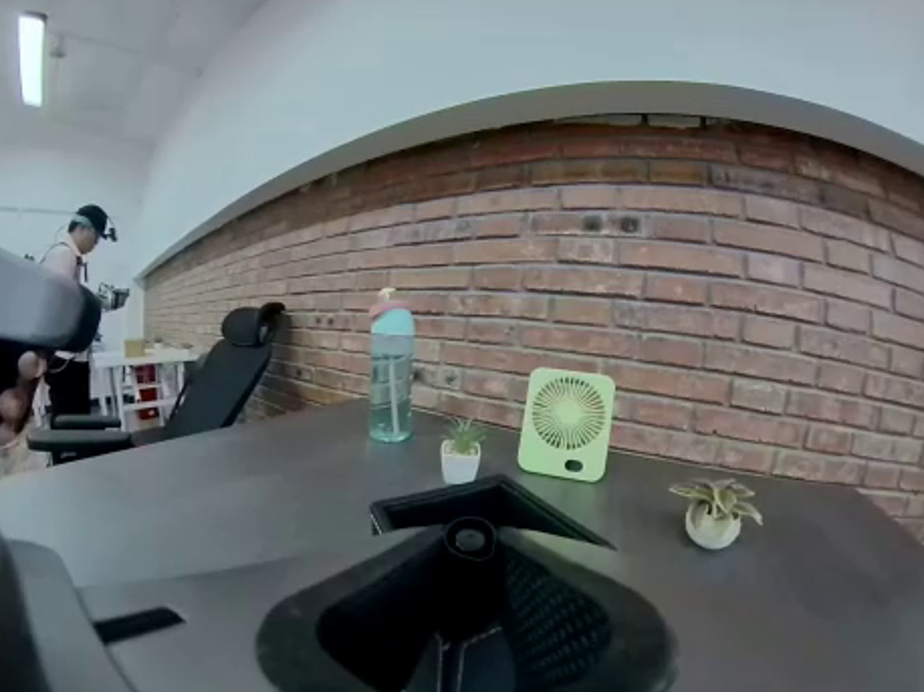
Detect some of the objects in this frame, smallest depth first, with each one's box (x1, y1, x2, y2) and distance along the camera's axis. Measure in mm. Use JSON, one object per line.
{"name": "potted plant", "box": [670, 480, 763, 551], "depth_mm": 253}
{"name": "potted plant", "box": [440, 418, 484, 484], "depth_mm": 416}
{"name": "green square fan", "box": [518, 367, 615, 482], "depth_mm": 458}
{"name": "blue water bottle", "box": [369, 289, 416, 442], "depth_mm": 510}
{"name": "black office chair", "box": [28, 303, 284, 464], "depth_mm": 818}

